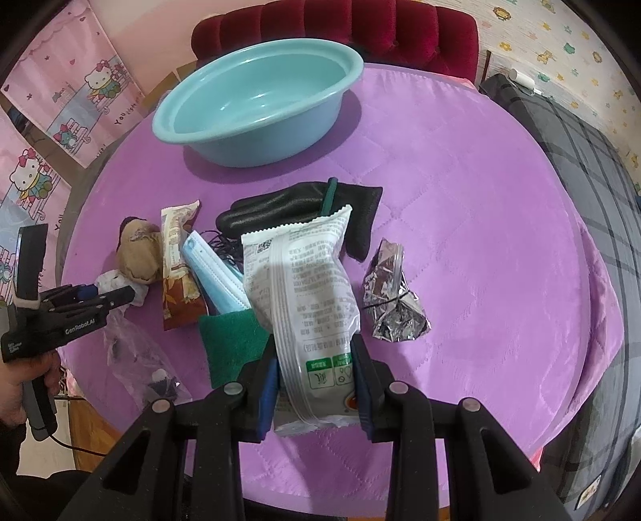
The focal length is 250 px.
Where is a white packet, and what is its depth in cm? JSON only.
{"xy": [305, 289], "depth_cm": 10.9}
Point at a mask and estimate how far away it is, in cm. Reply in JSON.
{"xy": [212, 273], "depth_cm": 19.4}
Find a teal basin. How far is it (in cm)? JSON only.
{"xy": [257, 108], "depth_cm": 31.6}
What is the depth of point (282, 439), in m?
0.18
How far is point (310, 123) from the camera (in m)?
0.22
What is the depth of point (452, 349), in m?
0.18
